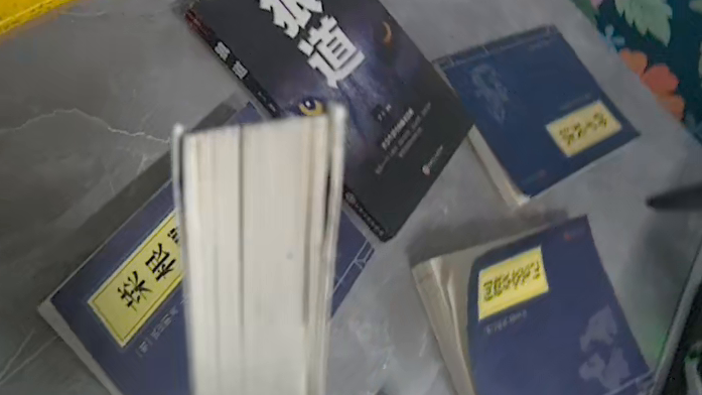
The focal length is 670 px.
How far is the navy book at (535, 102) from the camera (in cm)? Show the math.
Physical span ≈ 12.9 cm
Edge pixels: (500, 39), (574, 172)
Apparent span = √((574 − 500)² + (172 − 39)²) = 152 px
Depth = focal length × physical span / apparent span = 670 × 12.9 / 152 = 56.9 cm
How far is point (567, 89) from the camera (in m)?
0.630
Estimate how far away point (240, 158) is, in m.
0.069
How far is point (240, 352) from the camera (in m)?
0.068
